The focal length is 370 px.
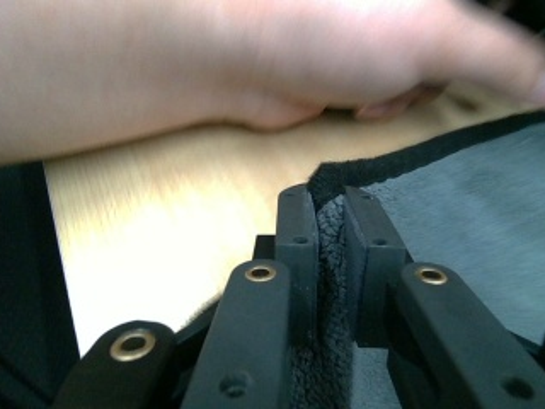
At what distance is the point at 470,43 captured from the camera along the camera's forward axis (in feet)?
0.429

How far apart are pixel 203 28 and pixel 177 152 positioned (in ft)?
0.206

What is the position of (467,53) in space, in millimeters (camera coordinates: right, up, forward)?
(72, 56, 132)

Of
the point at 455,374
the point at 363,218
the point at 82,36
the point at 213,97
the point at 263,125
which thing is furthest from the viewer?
the point at 263,125

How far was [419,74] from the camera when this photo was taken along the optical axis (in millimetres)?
139

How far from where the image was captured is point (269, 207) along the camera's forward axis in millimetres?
157

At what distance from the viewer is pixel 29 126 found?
0.437 ft

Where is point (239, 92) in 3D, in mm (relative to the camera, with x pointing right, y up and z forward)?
(-13, 44, 147)

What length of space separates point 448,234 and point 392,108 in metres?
0.065

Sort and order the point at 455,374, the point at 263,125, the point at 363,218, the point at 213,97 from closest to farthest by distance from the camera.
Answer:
the point at 455,374, the point at 363,218, the point at 213,97, the point at 263,125

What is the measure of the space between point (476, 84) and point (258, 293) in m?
0.131

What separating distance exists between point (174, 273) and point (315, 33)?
0.100 m

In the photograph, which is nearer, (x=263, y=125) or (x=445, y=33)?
(x=445, y=33)

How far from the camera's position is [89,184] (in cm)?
15.9

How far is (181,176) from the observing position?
16.4 cm

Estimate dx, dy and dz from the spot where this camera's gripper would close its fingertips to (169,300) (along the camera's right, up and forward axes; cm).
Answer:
(-5.2, -2.8, 2.3)

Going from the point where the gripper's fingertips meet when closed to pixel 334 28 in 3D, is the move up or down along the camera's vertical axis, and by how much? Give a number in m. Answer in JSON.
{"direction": "up", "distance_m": 0.067}

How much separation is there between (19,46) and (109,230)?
6.8 centimetres

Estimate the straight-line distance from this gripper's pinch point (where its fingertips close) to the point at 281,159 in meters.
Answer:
0.066

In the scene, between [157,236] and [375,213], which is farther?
[157,236]

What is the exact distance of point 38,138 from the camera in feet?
0.457

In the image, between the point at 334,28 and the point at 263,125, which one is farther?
the point at 263,125

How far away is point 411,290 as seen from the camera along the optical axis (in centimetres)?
6.5

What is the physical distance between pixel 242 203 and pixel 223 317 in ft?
0.329

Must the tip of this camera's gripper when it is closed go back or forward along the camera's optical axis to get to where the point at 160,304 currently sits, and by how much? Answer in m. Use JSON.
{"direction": "forward", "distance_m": 0.023}

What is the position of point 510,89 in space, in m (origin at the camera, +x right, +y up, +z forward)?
(0.095, 0.046, 0.142)

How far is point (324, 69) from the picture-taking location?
0.134 meters
